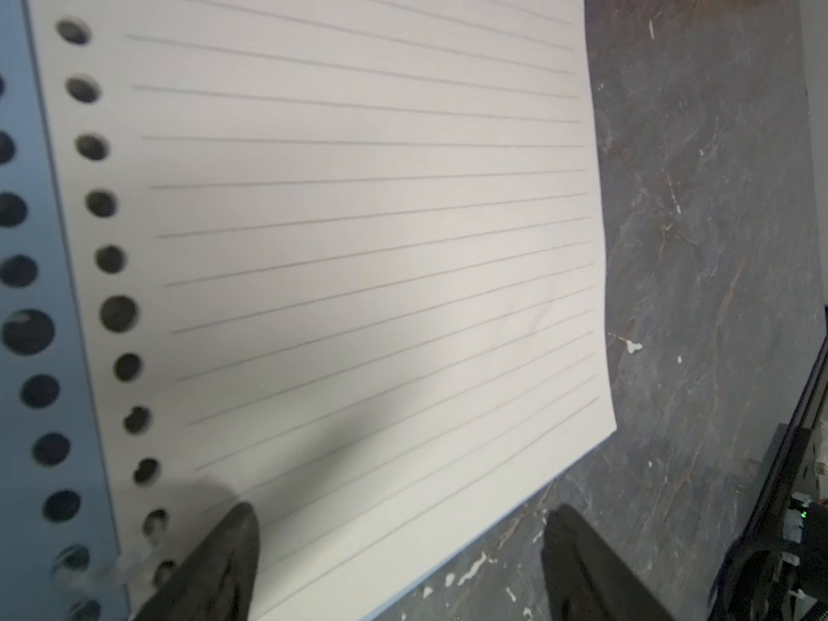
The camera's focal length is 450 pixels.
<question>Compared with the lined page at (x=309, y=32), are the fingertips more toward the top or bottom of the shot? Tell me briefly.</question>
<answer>The fingertips are nearer the bottom of the shot than the lined page at (x=309, y=32).</answer>
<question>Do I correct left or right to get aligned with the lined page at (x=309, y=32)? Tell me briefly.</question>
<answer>Hmm, left.</answer>
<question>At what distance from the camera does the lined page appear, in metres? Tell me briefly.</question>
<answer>Roughly 0.109 m from the viewpoint.</answer>
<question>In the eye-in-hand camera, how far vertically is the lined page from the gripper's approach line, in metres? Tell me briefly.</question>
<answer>Target offset 0.086 m up.</answer>
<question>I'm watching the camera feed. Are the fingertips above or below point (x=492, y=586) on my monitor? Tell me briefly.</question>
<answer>The fingertips appear above point (x=492, y=586) in the camera image.</answer>
